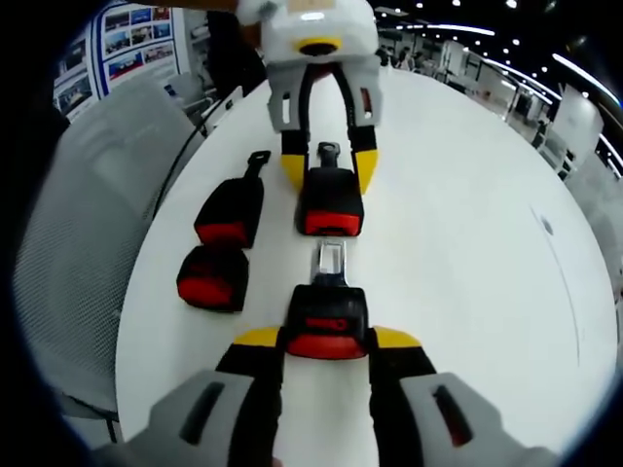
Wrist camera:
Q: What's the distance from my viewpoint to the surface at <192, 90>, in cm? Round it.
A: 126cm.
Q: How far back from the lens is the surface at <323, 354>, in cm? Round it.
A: Depth: 10cm.
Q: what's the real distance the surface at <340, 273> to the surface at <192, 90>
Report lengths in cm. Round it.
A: It comes to 213cm.
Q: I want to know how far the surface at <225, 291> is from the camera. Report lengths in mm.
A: About 124mm.
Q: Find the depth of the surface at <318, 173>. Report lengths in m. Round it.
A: I'd say 0.19m.
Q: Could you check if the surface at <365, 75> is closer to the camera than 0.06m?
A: No.
